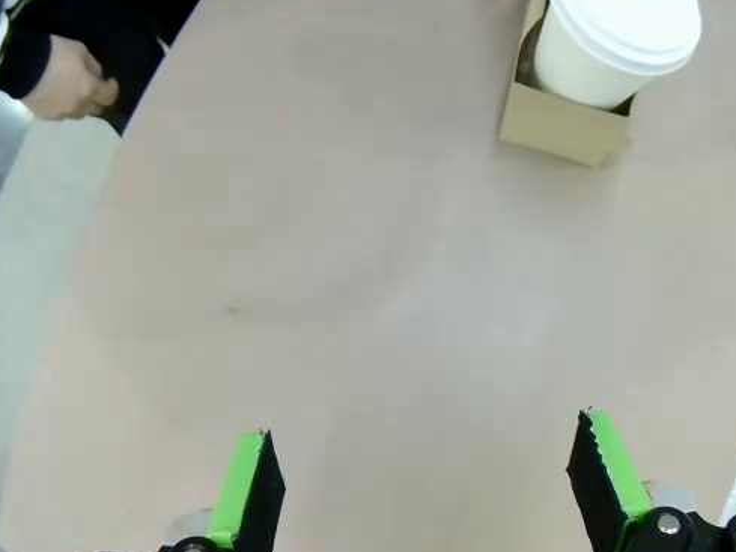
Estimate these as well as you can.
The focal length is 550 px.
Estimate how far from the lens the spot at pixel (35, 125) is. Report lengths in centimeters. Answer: 157.1 cm
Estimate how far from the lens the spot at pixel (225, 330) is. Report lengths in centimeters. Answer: 42.5 cm
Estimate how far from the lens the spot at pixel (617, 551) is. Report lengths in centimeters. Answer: 9.7 cm
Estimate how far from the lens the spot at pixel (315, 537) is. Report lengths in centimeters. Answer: 38.9 cm
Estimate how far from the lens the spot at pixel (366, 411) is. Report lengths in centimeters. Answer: 40.1 cm
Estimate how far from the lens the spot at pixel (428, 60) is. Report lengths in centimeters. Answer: 44.1 cm
